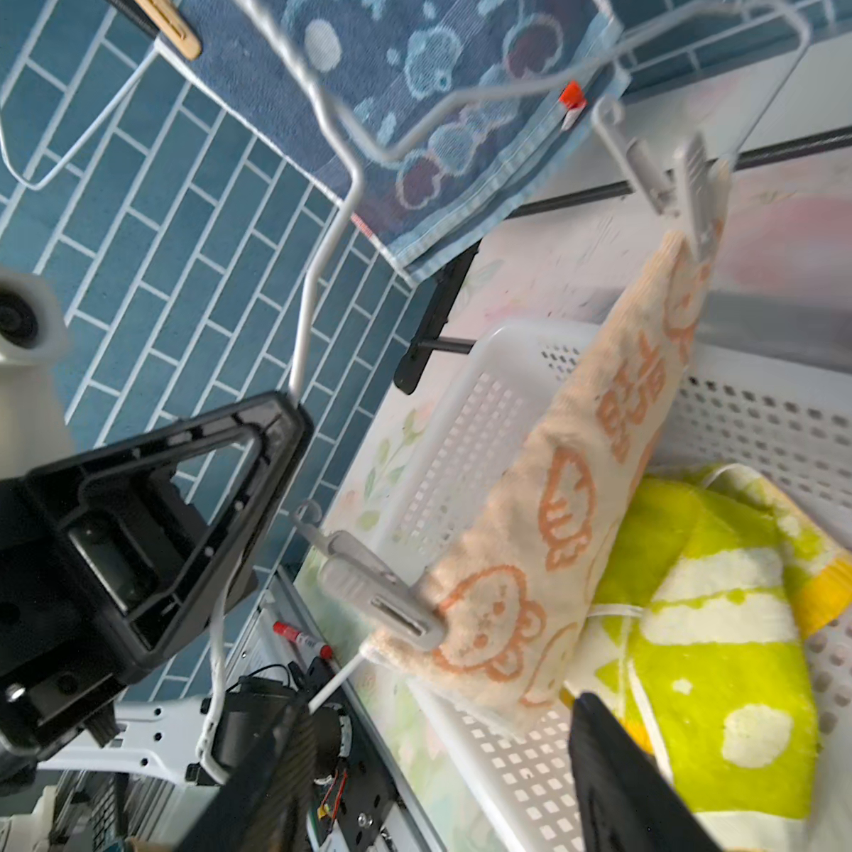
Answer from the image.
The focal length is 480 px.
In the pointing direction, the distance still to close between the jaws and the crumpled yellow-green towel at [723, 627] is 0.13 m.
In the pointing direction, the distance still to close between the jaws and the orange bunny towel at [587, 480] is 0.12 m.
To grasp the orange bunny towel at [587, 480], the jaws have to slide right.
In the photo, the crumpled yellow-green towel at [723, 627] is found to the right of the gripper.
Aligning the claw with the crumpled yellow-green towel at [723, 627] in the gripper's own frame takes 0.16 m to the right and 0.11 m down.
